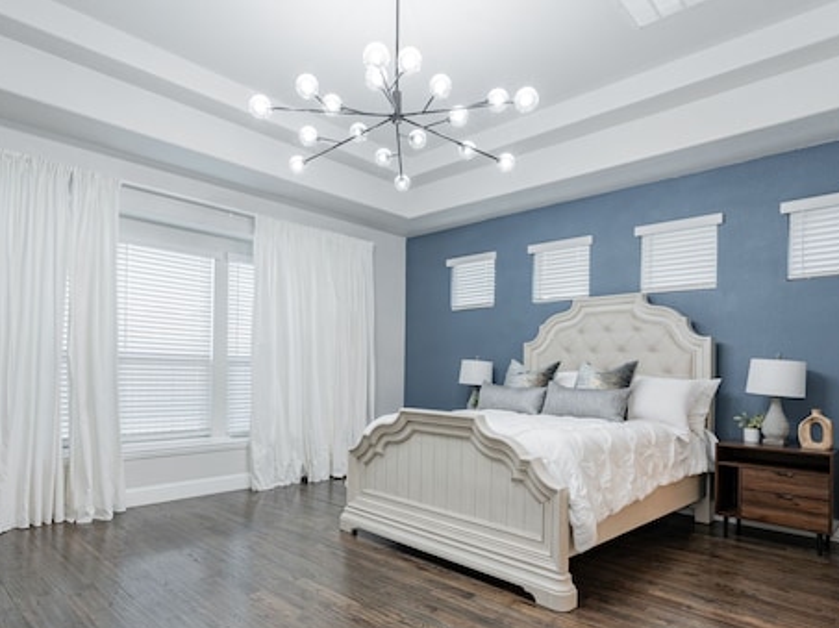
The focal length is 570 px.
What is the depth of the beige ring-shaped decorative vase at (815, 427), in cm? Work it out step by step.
Edges: (816, 408), (816, 451)
Actual size ≈ 26.9 cm
Size in the image = 451 - 408 = 43 px
Depth = focal length * actual size / size in the image = 570 * 26.9 / 43 = 356.6 cm
